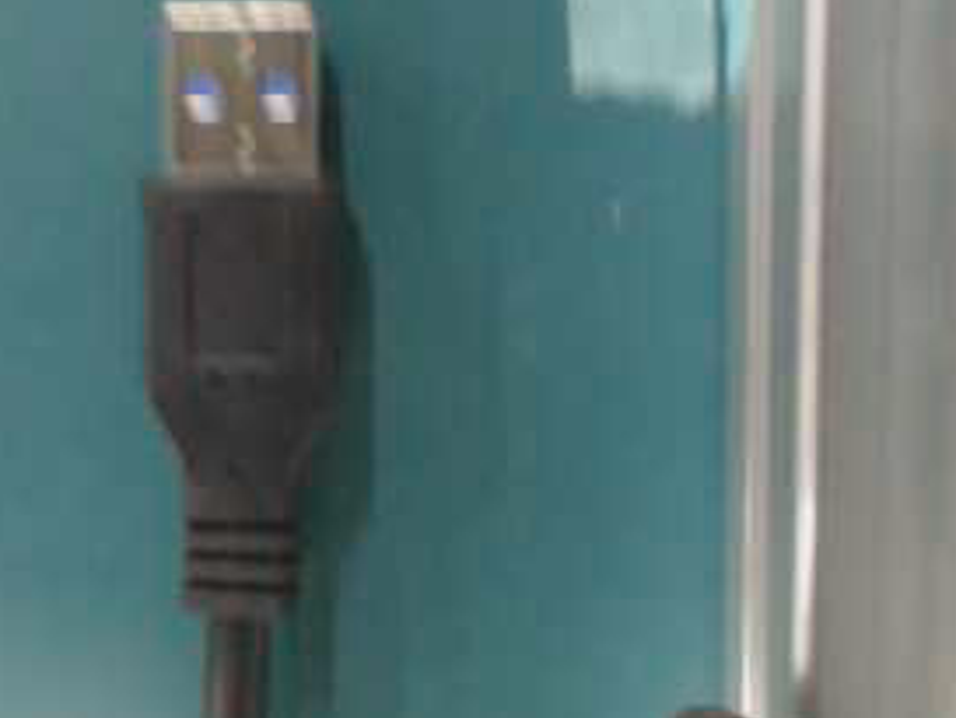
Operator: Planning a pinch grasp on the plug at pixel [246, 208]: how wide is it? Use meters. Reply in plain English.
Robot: The estimated width of the plug at pixel [246, 208] is 0.015 m.
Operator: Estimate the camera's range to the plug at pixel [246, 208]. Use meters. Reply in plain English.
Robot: The camera's distance to the plug at pixel [246, 208] comes out to 0.177 m.
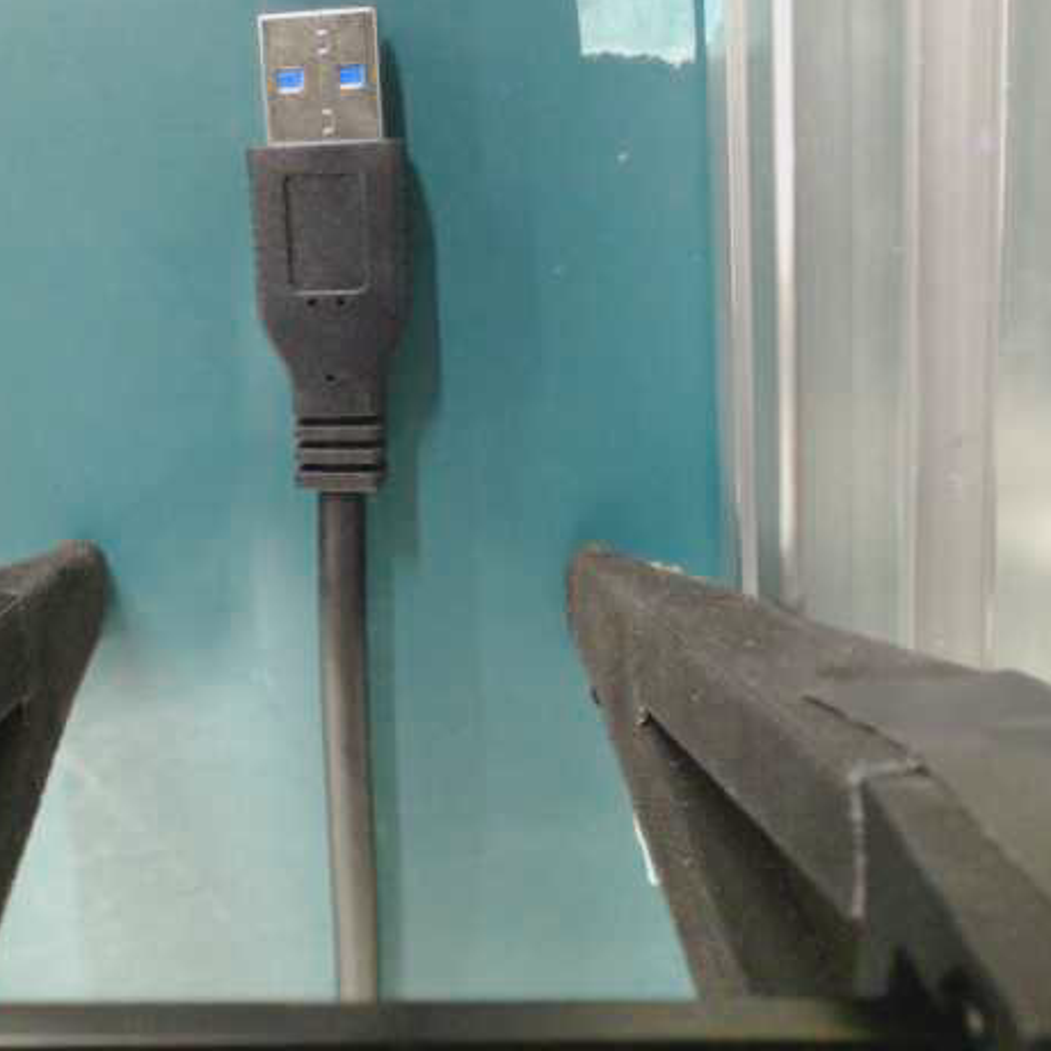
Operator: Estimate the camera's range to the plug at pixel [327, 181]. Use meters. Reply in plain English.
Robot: The camera's distance to the plug at pixel [327, 181] comes out to 0.146 m.
